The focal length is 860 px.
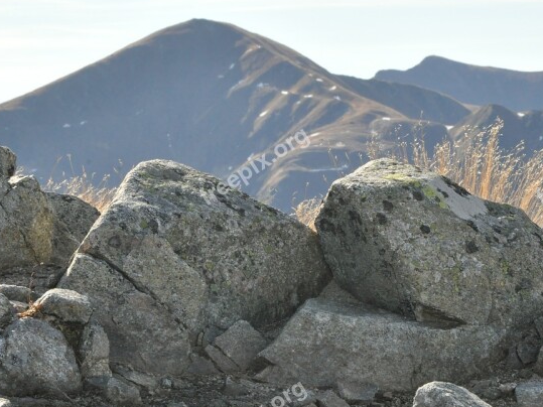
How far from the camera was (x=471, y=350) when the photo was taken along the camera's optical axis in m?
8.66

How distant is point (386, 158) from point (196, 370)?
3.65 metres

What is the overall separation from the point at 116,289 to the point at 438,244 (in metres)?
3.35

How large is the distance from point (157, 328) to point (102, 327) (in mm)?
729

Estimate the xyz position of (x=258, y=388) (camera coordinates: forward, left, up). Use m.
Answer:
(8.11, 0.12, -1.74)

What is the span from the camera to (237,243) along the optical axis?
30.6 feet

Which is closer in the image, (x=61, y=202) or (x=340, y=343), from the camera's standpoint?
(x=340, y=343)

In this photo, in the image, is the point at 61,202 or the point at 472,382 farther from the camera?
the point at 61,202

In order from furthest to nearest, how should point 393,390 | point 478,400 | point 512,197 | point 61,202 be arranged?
point 512,197 > point 61,202 > point 393,390 > point 478,400

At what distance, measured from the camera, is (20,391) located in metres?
7.09

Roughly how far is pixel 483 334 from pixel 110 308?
3.77 meters

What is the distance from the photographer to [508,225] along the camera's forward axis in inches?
385

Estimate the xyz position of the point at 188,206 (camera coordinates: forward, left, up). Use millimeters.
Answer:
(9391, 902, -28)

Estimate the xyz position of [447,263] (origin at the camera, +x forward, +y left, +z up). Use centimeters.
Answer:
(893, -184, -62)

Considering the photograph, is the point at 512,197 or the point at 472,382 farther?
the point at 512,197

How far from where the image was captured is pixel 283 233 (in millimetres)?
9670

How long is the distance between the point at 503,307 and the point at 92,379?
4.31 m

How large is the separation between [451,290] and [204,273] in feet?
8.44

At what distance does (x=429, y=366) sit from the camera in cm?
849

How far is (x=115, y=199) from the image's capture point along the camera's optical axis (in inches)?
363

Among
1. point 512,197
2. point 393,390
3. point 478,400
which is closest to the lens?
point 478,400

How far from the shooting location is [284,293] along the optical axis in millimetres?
9497

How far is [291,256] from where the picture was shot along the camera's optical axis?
31.6 ft
